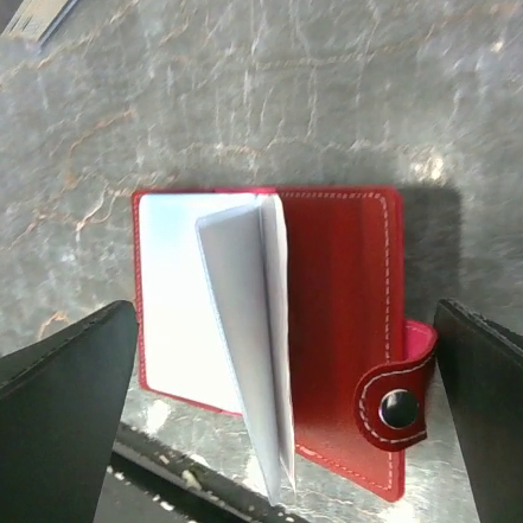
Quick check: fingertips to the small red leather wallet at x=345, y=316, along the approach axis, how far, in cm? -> 0.9 centimetres
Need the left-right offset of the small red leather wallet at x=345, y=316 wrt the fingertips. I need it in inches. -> right: 0.8 inches
